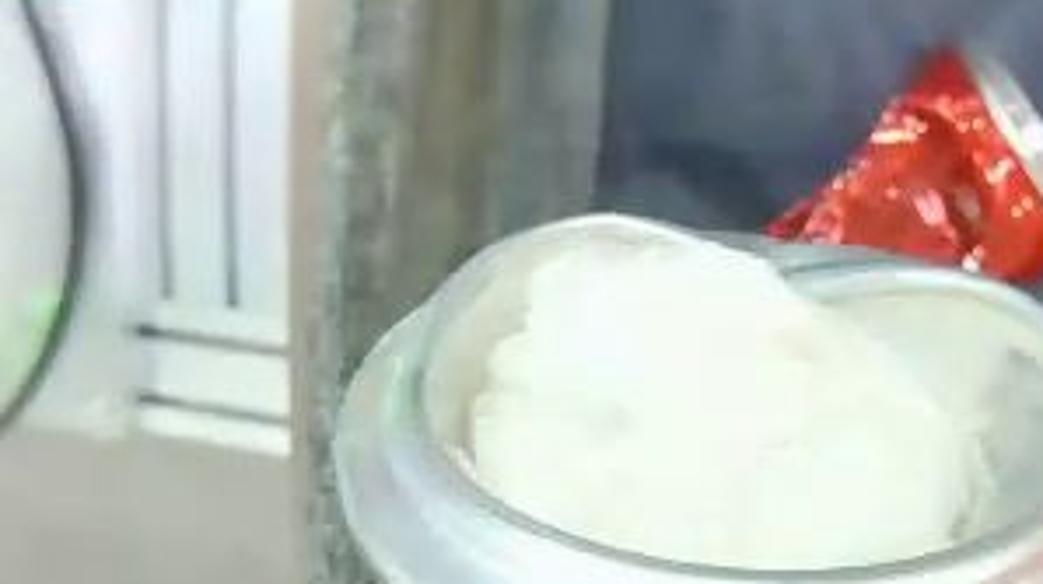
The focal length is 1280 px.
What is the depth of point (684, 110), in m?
0.286
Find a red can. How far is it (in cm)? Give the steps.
Position in the image: (960, 183)
Opposite edges: (872, 138), (1026, 281)
Span in pixels = √((1026 − 872)² + (281 − 138)²) = 210 px
Physical span ≈ 4.1 cm
Depth = focal length × physical span ÷ span in pixels = 1280 × 4.1 ÷ 210 = 25.0 cm
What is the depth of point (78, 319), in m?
0.501
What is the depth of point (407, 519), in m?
0.104
